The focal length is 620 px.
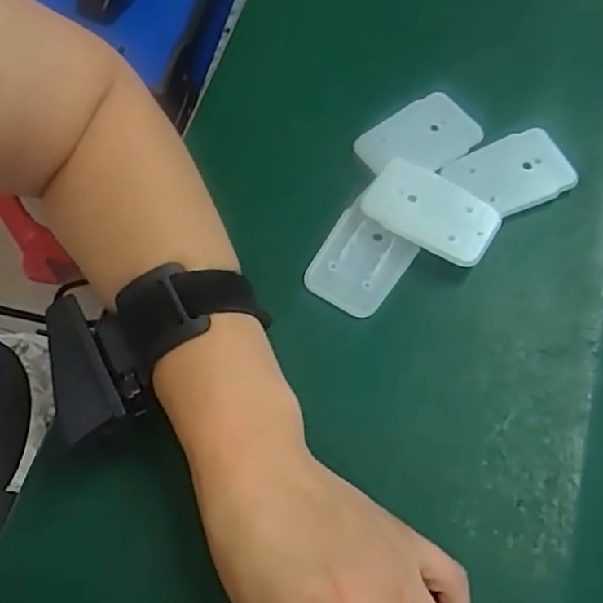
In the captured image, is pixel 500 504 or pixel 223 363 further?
pixel 500 504

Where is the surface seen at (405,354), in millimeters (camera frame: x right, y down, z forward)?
(52, 27, 311)

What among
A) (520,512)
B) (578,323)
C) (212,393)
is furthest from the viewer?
(578,323)

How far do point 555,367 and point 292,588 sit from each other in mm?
168

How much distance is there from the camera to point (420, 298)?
1.044 ft

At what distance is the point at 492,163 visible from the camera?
338 millimetres

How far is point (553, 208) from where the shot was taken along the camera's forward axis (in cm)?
33.1

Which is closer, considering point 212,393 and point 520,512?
point 212,393

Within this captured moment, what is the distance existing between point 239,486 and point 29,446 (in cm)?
14.7

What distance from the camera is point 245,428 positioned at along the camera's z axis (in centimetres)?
24.0

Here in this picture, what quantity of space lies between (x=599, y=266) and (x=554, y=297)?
0.03m

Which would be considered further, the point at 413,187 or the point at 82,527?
the point at 413,187

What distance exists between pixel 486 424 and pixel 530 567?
0.06 m

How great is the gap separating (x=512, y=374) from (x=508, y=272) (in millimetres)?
54

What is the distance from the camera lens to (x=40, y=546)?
0.29 metres

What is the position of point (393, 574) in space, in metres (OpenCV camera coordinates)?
(0.034, 0.101, 0.227)

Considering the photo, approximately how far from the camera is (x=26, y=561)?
289 mm

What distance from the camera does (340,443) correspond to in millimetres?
298

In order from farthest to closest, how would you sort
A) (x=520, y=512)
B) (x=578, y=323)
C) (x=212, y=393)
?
(x=578, y=323) > (x=520, y=512) > (x=212, y=393)

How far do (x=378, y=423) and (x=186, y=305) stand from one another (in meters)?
0.11

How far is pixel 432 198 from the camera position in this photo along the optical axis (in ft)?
1.07

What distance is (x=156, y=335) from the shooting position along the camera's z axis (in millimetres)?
255

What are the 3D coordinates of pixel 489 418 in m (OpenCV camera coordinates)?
(0.090, 0.056, 0.296)
